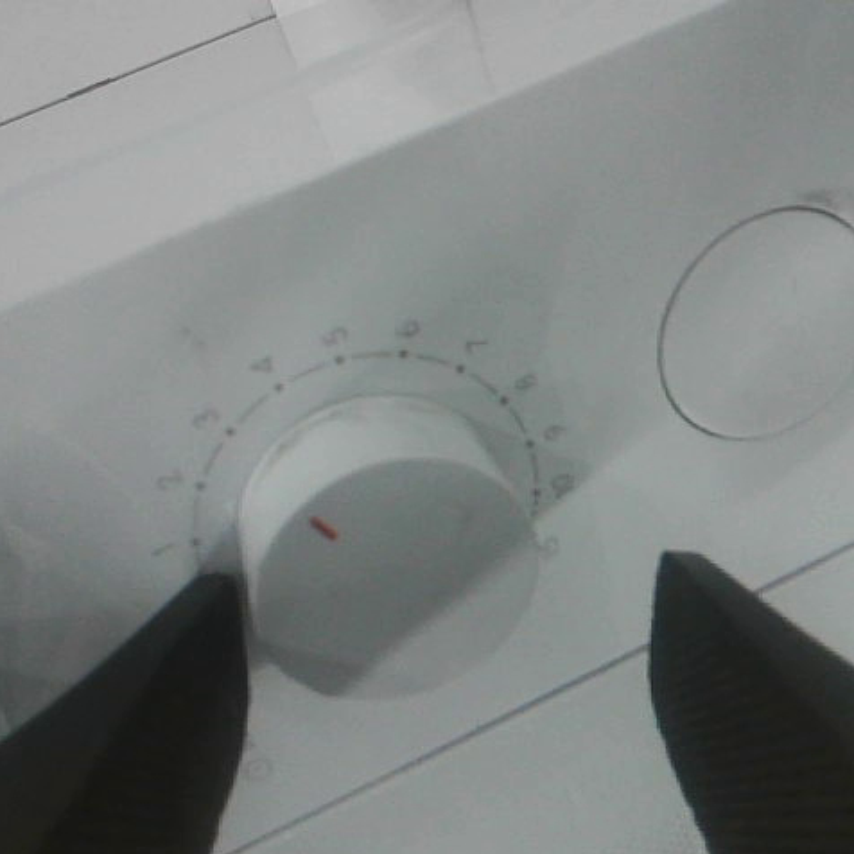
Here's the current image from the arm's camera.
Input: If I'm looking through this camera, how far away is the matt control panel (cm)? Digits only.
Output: 11.6
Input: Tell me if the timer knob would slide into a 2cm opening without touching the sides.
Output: No.
